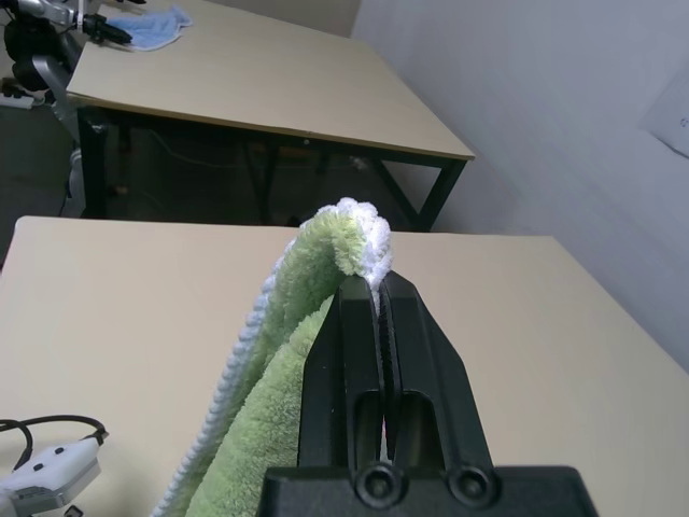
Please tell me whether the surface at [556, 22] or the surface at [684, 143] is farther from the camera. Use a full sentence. Checking the surface at [556, 22] against the surface at [684, 143], the farther from the camera turns out to be the surface at [556, 22].
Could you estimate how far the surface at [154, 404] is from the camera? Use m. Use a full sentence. From the lens, the surface at [154, 404] is about 0.471 metres away.
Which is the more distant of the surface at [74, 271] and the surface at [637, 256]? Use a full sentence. Depth comparison of the surface at [74, 271] and the surface at [637, 256]: the farther is the surface at [637, 256].
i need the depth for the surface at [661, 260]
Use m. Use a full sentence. The z-distance from the camera to the surface at [661, 260] is 1.092 metres.
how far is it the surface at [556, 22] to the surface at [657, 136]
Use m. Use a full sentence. As the crow flies, the surface at [556, 22] to the surface at [657, 136] is 0.534 metres.
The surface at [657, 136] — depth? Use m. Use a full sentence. In camera coordinates, the surface at [657, 136] has a depth of 1.104 metres.
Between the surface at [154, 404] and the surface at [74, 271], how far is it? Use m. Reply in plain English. Straight-line distance, the surface at [74, 271] to the surface at [154, 404]: 0.228 metres.
